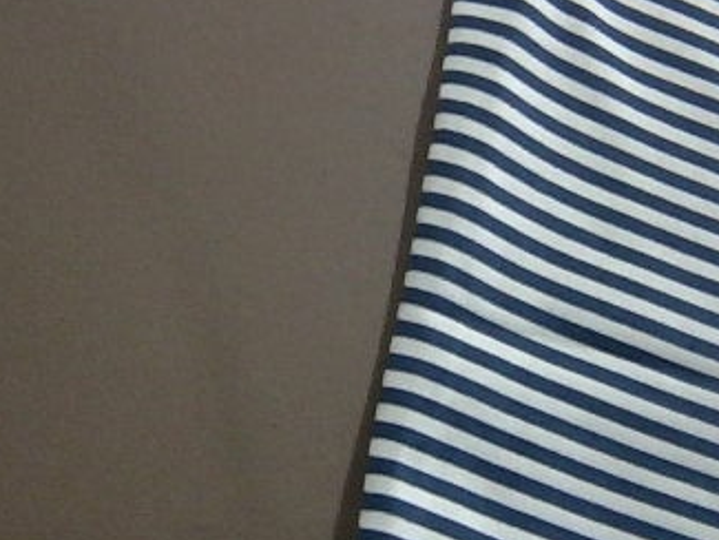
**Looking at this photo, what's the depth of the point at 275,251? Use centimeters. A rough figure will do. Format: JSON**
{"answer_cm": 19}

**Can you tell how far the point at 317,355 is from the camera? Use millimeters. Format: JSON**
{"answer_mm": 190}

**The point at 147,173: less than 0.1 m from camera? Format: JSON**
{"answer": false}

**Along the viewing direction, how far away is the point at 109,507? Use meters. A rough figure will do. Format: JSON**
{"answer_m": 0.18}

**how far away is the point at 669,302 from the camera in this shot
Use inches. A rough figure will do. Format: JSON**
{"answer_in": 8}

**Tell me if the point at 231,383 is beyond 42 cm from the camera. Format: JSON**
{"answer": false}

